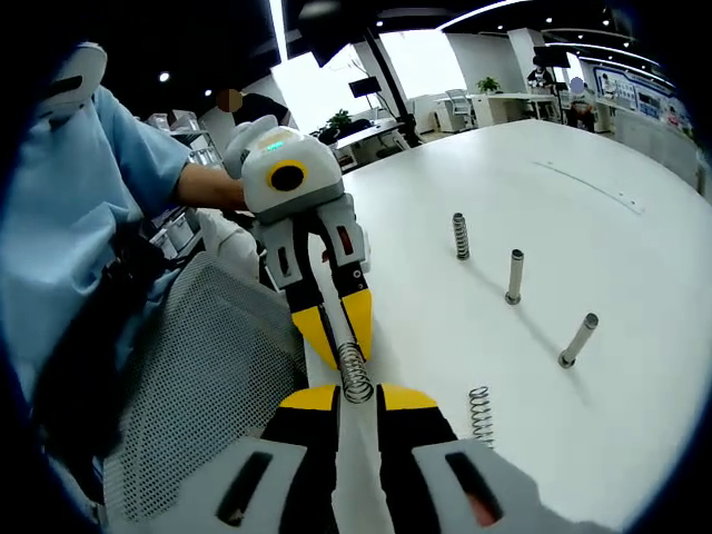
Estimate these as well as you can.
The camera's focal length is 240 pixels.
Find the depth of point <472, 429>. approximately 131 millimetres
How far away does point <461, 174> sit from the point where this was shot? approximately 448 millimetres
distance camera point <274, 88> approximately 2996 millimetres
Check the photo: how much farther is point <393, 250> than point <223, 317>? approximately 92 millimetres
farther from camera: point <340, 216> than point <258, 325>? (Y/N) N
